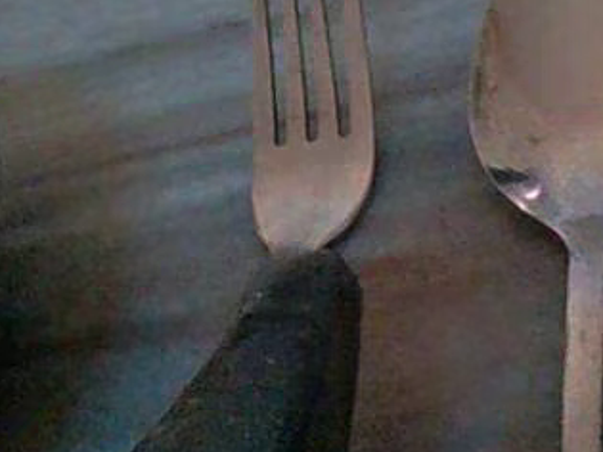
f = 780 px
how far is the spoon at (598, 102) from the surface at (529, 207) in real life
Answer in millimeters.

23 millimetres.

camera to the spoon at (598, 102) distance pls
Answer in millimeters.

122 millimetres.

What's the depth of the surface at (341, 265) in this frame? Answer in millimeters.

107 millimetres.

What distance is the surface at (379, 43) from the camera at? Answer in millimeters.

155 millimetres.

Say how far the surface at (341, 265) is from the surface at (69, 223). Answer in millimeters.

68 millimetres.

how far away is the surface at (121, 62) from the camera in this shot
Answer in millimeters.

186 millimetres.

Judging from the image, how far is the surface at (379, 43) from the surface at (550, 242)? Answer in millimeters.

61 millimetres.

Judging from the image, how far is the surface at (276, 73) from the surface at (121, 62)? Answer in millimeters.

46 millimetres.

